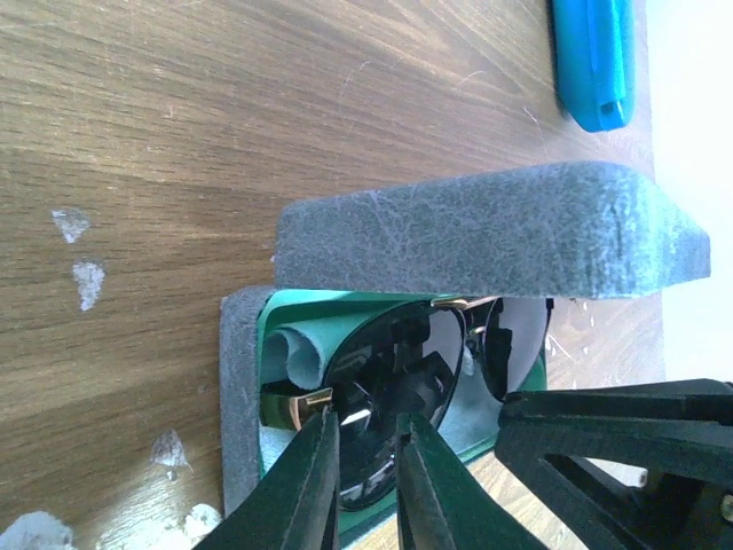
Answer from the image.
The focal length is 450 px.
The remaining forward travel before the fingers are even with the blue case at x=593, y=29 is 23.1 cm.
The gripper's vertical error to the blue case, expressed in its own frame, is 9.3 cm up.
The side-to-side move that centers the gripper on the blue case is 13.5 cm right.
